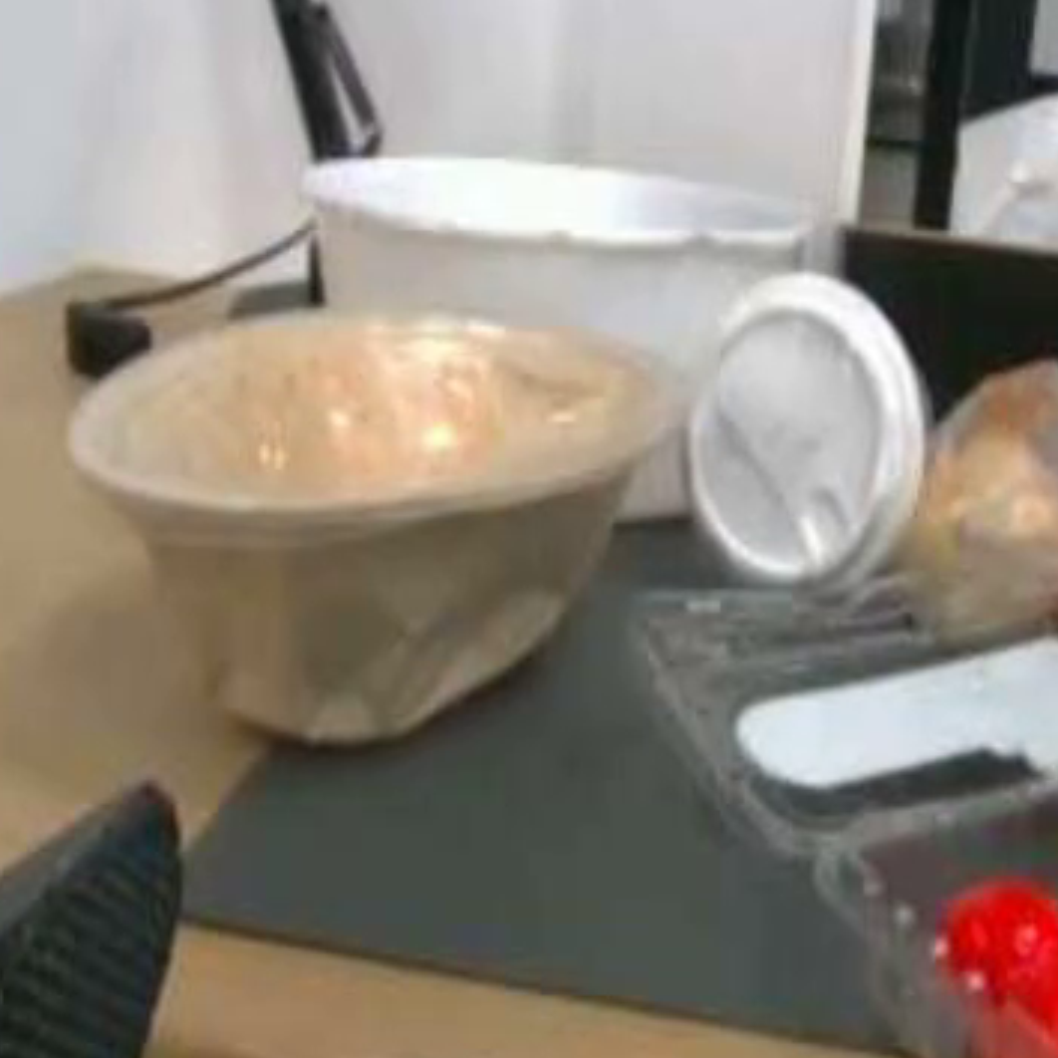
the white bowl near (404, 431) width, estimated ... 11.6 centimetres
